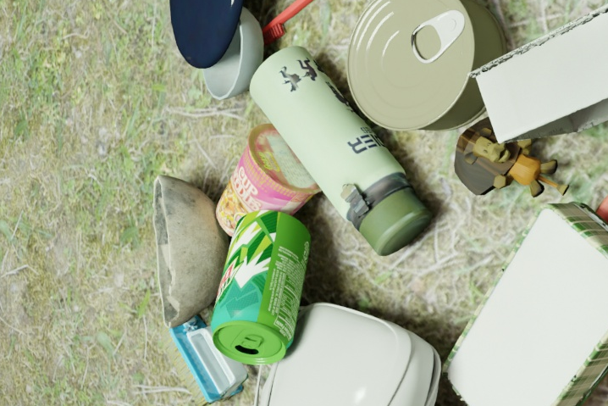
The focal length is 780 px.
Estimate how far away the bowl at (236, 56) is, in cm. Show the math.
Edge pixels: (260, 24), (212, 97)
Real size parallel to the image plane ≈ 9.7 cm
Size in the image = √((260 − 212)² + (97 − 24)²) = 87 px
Depth = focal length × real size ÷ size in the image = 780 × 9.7 ÷ 87 = 87.0 cm
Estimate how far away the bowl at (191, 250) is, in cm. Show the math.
Edge pixels: (165, 175), (177, 325)
Real size parallel to the image plane ≈ 17.8 cm
Size in the image = √((177 − 165)² + (325 − 175)²) = 150 px
Depth = focal length × real size ÷ size in the image = 780 × 17.8 ÷ 150 = 92.6 cm
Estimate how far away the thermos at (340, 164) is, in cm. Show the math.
Edge pixels: (267, 57), (413, 242)
Real size parallel to the image plane ≈ 23.5 cm
Size in the image = √((413 − 267)² + (242 − 57)²) = 236 px
Depth = focal length × real size ÷ size in the image = 780 × 23.5 ÷ 236 = 77.7 cm
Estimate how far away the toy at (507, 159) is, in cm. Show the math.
Edge pixels: (454, 159), (558, 162)
Real size parallel to the image plane ≈ 9.0 cm
Size in the image = √((558 − 454)² + (162 − 159)²) = 104 px
Depth = focal length × real size ÷ size in the image = 780 × 9.0 ÷ 104 = 67.5 cm
